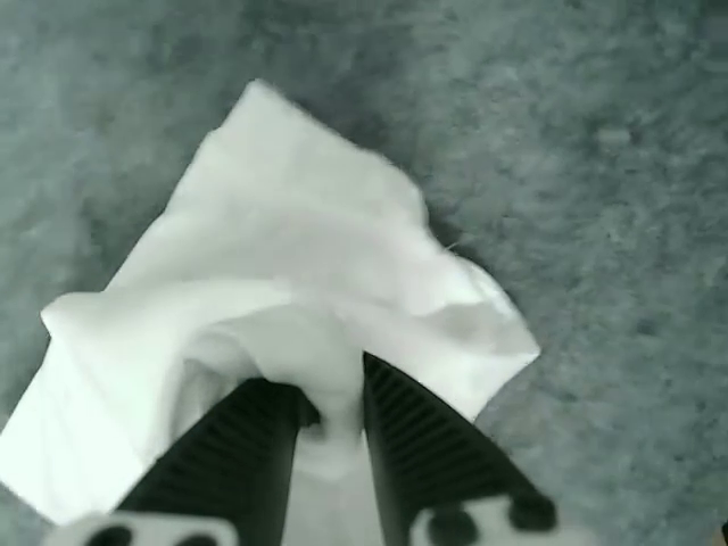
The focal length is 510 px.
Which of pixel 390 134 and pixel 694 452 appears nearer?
pixel 390 134

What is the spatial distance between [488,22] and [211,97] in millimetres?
89

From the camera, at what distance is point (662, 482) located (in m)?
0.194

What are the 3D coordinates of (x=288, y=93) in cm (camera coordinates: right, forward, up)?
(-2.3, 16.3, 5.7)

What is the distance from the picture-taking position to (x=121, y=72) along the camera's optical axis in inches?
6.41

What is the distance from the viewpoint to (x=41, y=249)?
17.8 cm

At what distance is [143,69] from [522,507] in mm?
161

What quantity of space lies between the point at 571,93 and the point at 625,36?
0.072ft

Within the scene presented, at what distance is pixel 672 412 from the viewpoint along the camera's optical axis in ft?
0.612

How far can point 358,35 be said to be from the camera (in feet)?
0.520

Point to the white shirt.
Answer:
[308, 262]

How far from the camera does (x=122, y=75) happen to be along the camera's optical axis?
0.163 meters

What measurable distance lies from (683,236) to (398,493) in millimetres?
138

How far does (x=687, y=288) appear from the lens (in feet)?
0.574

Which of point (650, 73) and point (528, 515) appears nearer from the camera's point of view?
point (528, 515)

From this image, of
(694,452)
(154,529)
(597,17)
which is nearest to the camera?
(154,529)

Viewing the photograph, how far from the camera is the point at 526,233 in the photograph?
0.172 meters

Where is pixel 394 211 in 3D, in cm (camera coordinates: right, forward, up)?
(0.9, 15.2, 1.9)
